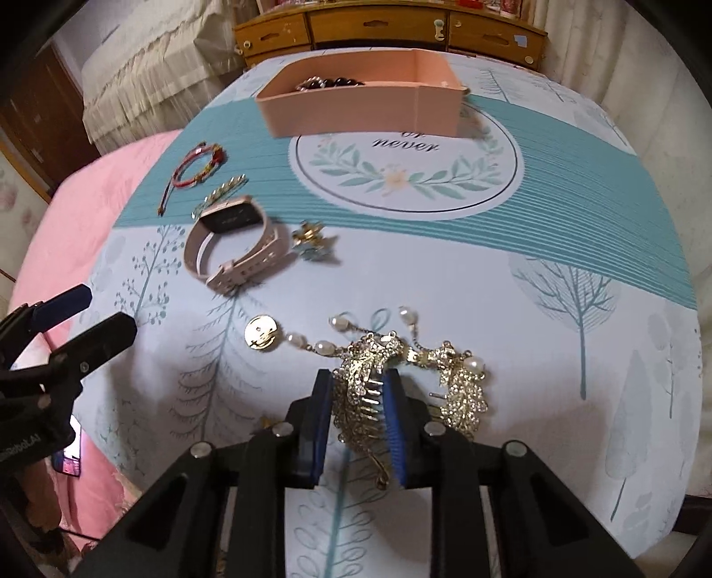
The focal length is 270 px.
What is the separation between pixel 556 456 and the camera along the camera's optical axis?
0.332 feet

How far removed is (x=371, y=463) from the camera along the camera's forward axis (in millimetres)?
115

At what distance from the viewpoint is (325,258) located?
159 millimetres

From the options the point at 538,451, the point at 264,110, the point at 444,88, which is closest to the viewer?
the point at 538,451

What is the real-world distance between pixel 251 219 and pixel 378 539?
0.21 meters

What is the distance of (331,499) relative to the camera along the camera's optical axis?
0.11 metres

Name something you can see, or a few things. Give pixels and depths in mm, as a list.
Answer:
- gold coin charm (263, 334): 141 mm
- gold hair comb (363, 391): 122 mm
- pink tray (365, 111): 182 mm

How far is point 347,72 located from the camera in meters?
0.23

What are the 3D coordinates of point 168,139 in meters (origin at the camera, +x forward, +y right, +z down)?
(0.507, -0.517, -0.459)

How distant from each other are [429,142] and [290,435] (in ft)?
0.73

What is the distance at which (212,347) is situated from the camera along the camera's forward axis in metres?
0.15

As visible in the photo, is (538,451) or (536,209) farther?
(536,209)

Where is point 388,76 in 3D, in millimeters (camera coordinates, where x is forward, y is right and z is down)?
(233, 36, -271)

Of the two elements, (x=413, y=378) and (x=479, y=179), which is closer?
(x=413, y=378)

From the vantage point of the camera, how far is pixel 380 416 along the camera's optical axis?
11.9 centimetres

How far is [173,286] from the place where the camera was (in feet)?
0.55

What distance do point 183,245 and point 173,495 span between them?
0.19 metres

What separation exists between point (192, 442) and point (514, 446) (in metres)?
0.16
